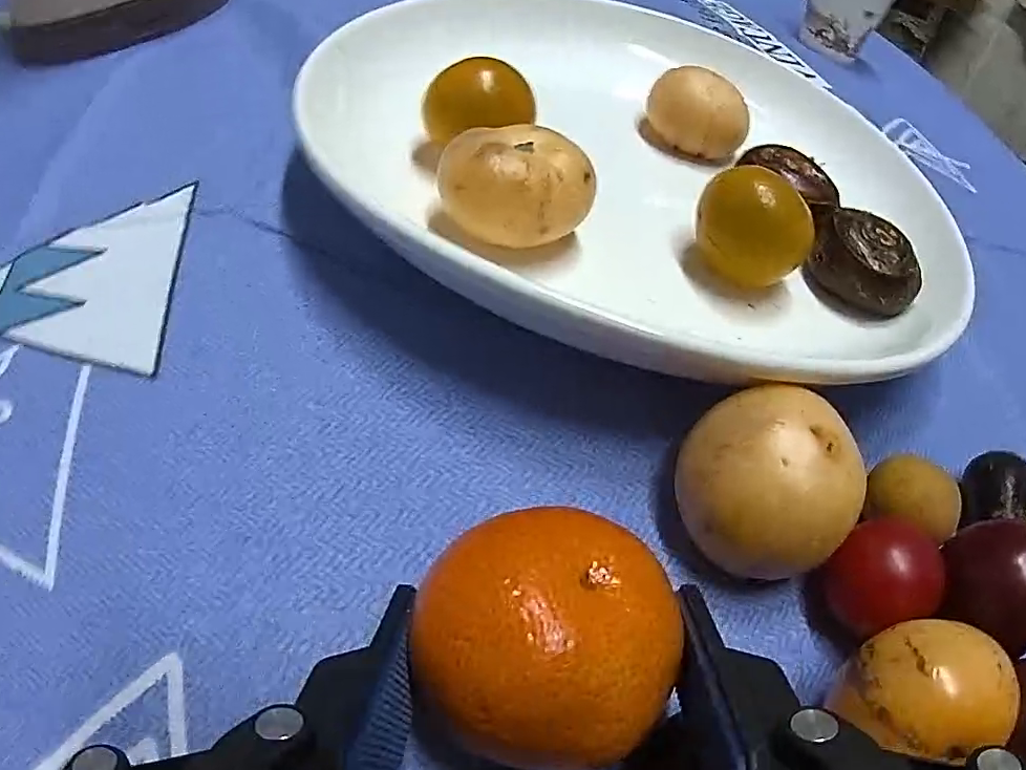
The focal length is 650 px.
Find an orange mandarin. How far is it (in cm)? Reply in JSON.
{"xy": [548, 638], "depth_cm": 9.0}
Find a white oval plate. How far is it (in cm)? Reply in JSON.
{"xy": [380, 71], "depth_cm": 21.7}
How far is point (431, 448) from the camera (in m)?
0.153
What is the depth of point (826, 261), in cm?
19.8
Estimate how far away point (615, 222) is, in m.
0.206
